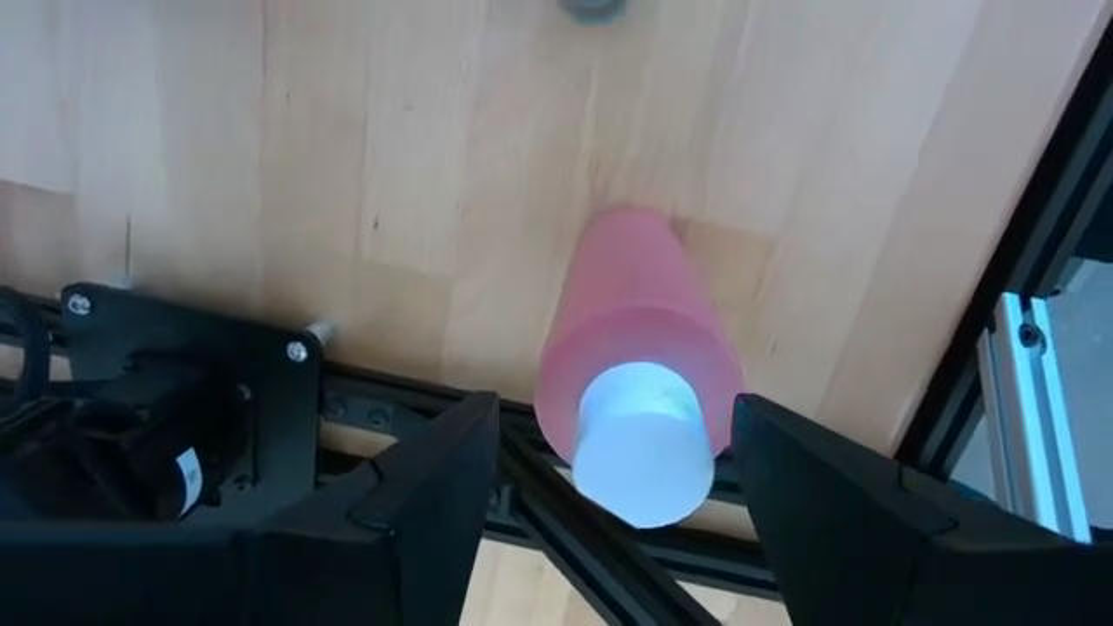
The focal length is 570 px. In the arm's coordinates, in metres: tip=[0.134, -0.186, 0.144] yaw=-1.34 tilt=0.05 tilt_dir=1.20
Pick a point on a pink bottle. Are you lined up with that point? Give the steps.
Pink bottle: at (639, 381)
Where the gripper would land: (613, 416)
Error right in the image ~ 0.004 m
Error up in the image ~ 0.005 m
Image right, in the arm's axes = (cos(yaw), sin(yaw)) = (cos(-1.34), sin(-1.34)) = (0.229, -0.973)
Image up, in the arm's axes = (-sin(yaw), cos(yaw)) = (0.973, 0.229)
Move = error right * image right + error up * image up = 0.004 * (0.229, -0.973) + 0.005 * (0.973, 0.229) = (0.006, -0.003) m
Target = tip + move = (0.134, -0.186) + (0.006, -0.003) = (0.140, -0.189) m
Length of the move = sqrt(0.006**2 + (-0.003)**2) = 0.007 m
Lined up (within 0.02 m)? 0.007 < 0.02, so yes
